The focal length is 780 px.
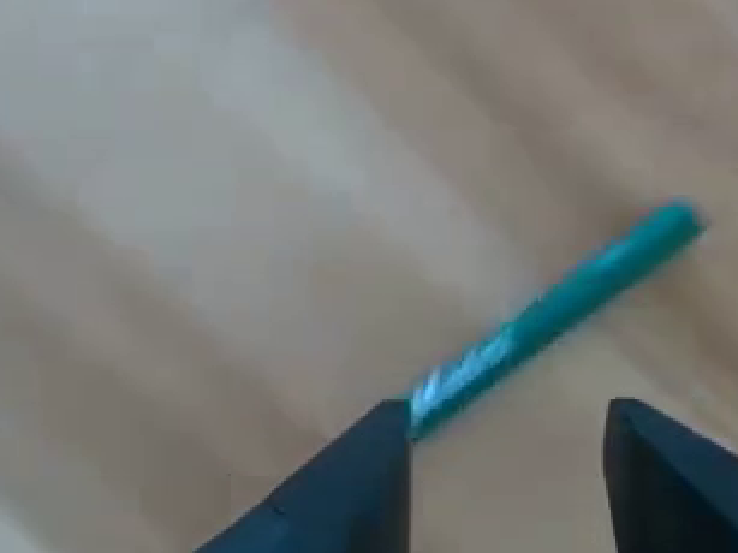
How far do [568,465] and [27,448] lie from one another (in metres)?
0.110

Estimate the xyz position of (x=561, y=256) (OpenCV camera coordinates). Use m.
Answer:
(0.038, -0.004, 0.151)

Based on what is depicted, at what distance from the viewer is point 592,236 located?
0.493ft

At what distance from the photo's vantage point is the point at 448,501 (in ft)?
0.511

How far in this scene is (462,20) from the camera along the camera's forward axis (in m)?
0.151

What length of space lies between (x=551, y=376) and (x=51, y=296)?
10.1cm

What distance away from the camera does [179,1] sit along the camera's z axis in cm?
15.6

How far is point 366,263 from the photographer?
155 millimetres

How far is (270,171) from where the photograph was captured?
0.512 feet

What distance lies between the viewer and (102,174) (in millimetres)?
159

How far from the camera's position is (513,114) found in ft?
0.495

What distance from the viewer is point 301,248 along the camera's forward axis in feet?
0.512

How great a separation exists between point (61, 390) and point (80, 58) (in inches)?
2.61

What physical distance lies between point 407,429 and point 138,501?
0.285 feet

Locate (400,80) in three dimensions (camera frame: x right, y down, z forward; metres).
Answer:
(0.006, -0.038, 0.153)

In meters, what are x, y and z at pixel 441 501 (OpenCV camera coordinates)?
(0.015, 0.045, 0.156)

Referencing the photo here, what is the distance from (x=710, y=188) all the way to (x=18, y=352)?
0.466 ft

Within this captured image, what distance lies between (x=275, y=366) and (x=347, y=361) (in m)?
0.015
